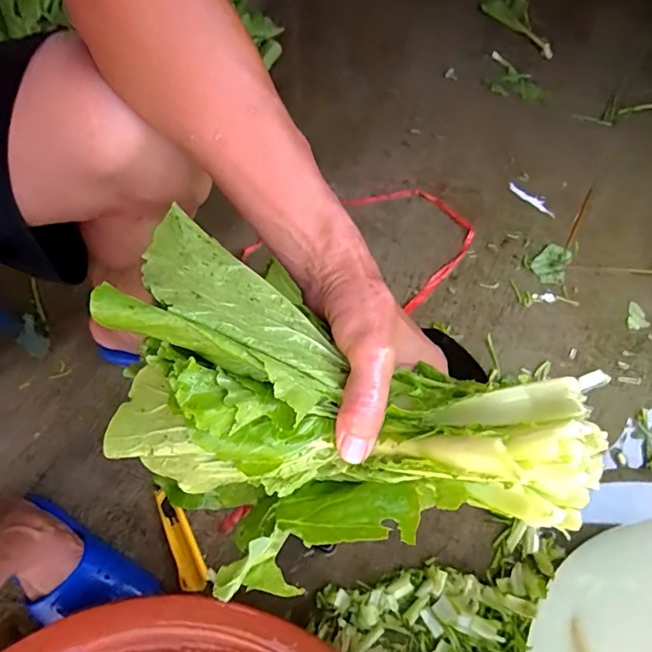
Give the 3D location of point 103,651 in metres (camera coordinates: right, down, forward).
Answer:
(-0.219, 0.320, 0.490)

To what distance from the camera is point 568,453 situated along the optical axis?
0.240 m

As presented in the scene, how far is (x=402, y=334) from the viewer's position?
12.64 inches

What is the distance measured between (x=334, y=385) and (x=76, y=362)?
607mm

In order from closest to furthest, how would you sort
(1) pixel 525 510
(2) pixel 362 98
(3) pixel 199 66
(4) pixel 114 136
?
(1) pixel 525 510 < (3) pixel 199 66 < (4) pixel 114 136 < (2) pixel 362 98

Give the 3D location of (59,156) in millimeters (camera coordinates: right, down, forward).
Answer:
(-178, -113, 332)

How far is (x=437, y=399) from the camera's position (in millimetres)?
287

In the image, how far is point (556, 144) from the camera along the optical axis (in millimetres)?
958

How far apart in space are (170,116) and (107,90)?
0.044m

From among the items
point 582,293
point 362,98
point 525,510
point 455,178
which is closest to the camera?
point 525,510

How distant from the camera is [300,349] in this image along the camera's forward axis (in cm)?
30.6

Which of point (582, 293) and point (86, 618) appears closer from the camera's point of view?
point (86, 618)

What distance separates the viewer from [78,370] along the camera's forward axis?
76.2 cm

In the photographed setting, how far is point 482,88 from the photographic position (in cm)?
101.0

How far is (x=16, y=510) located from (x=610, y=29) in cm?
153.5

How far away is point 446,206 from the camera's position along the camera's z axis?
0.918 metres

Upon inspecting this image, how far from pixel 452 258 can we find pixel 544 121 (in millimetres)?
377

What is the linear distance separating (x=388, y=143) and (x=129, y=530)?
0.814 meters

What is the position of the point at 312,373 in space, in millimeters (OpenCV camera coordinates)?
(-8, 28, 298)

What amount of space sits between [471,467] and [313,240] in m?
0.173

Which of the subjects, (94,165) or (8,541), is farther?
(8,541)

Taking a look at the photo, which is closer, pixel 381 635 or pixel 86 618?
pixel 86 618

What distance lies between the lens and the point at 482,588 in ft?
2.058
